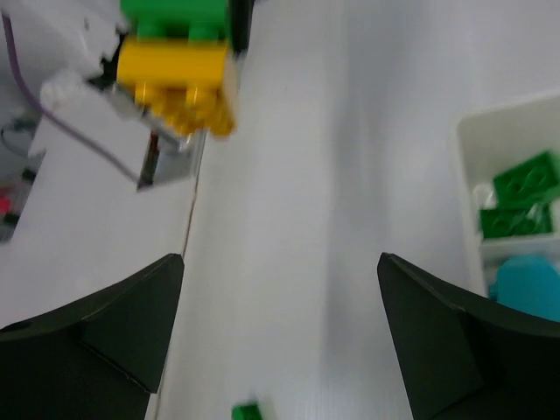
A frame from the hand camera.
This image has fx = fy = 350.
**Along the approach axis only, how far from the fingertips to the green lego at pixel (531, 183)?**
approximately 108 millimetres

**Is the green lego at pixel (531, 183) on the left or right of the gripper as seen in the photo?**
right

